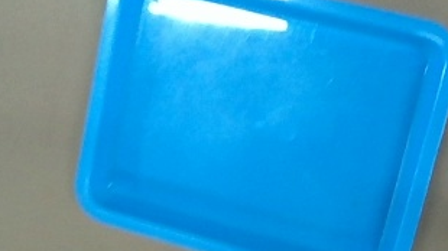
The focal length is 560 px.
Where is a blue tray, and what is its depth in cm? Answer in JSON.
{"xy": [266, 119], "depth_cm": 55.4}
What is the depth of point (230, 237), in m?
0.556
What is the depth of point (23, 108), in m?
0.596
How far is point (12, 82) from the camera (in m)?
0.595
